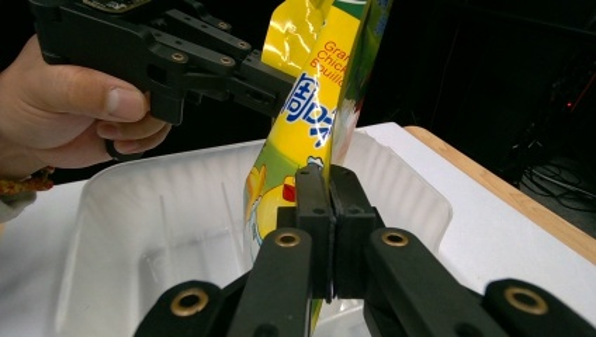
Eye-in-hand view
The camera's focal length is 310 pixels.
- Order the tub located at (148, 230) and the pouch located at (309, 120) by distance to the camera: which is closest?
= pouch
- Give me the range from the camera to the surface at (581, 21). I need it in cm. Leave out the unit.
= 82.1
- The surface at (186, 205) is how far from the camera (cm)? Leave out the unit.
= 27.1
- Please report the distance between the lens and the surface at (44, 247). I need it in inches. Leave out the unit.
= 10.7
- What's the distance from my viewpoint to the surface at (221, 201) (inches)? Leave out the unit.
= 11.2
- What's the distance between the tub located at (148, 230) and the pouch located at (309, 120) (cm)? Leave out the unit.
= 22.2
